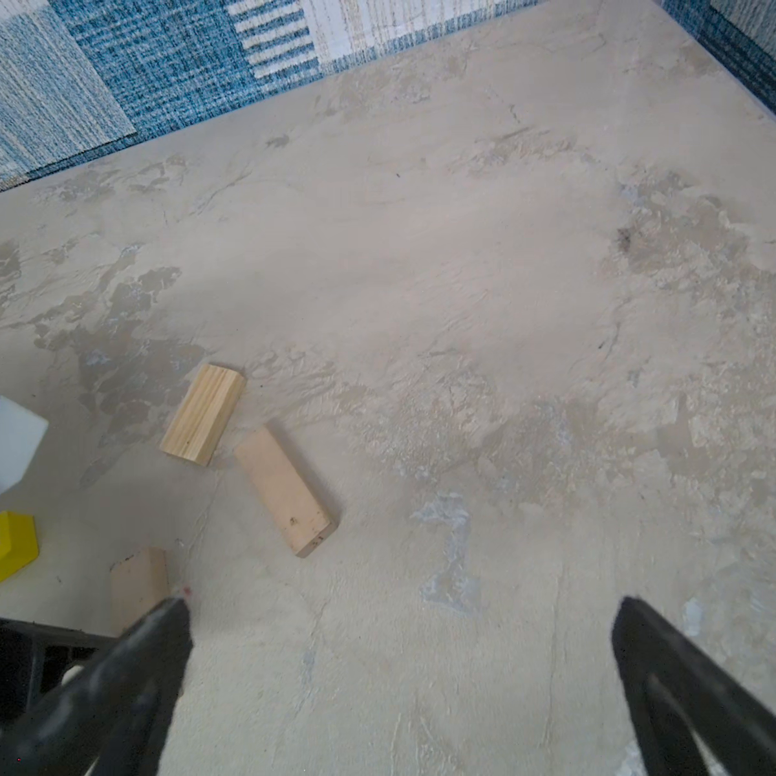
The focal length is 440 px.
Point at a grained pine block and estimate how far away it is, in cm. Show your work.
Position in the image: (209, 402)
Endpoints: (182, 403), (226, 423)
Size in the image = √((226 − 182)² + (423 − 403)²) = 48 px
True size ≈ 3.3 cm
Distance = focal length × true size / size in the image = 440 × 3.3 / 48 = 30.2 cm
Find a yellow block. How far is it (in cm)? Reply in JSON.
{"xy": [2, 545], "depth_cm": 26.0}
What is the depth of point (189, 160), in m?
0.42
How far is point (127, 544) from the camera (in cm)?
26.9
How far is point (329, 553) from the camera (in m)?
0.25
